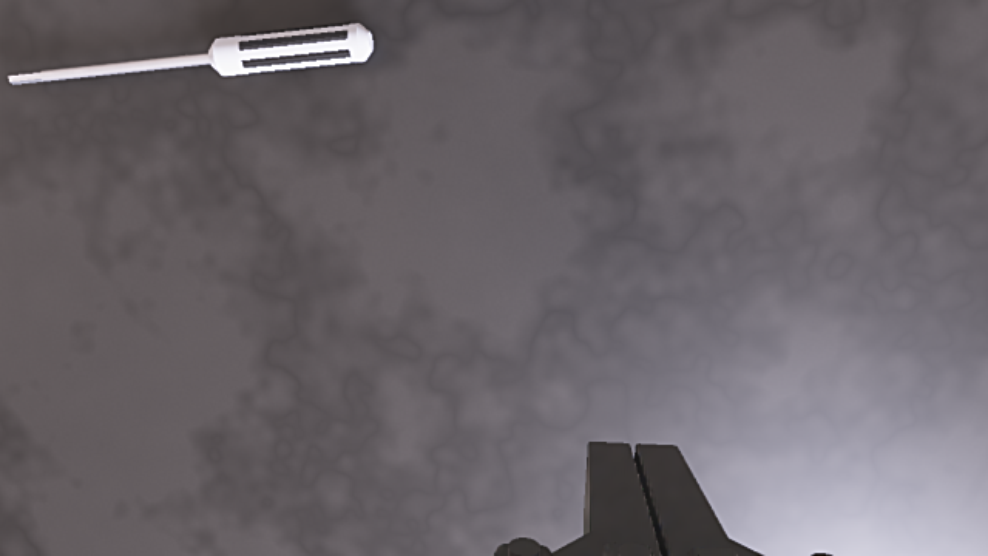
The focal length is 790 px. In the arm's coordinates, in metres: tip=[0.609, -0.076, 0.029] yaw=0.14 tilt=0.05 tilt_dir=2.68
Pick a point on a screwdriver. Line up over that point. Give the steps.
Screwdriver: pixel (244, 54)
Spot straight below the gripper: (605, 351)
Offset right in the image ≈ -0.105 m
Offset up in the image ≈ 0.081 m
Image right, in the arm's axes = (cos(yaw), sin(yaw)) = (cos(0.14), sin(0.14)) = (0.990, 0.140)
Image up, in the arm's axes = (-sin(yaw), cos(yaw)) = (-0.140, 0.990)
Move = offset right × image right + offset up × image up = -0.105 × (0.990, 0.140) + 0.081 × (-0.140, 0.990) = (-0.115, 0.065) m
Goal = tip + move = (0.609, -0.076) + (-0.115, 0.065) = (0.494, -0.011) m
Distance to move = √((-0.115)² + 0.065²) = 0.132 m
Lined up before moving (within 0.02 m)? 0.132 ≥ 0.02, so no
